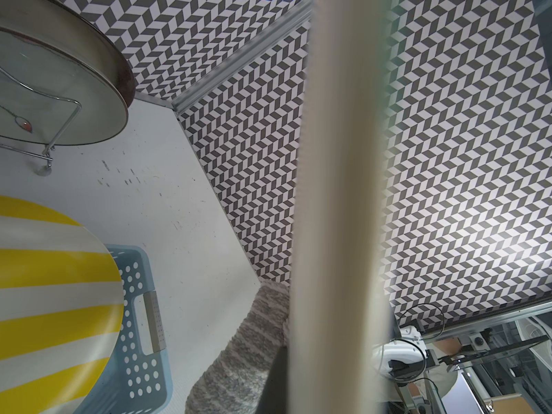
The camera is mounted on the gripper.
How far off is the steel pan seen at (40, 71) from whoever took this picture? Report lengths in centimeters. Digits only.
24.9

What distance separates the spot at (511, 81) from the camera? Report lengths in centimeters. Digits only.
56.3

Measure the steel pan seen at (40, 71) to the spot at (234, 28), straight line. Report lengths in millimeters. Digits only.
467

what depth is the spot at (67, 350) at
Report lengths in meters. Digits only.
0.284

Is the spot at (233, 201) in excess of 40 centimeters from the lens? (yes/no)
yes

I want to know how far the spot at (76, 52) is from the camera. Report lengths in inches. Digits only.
9.8

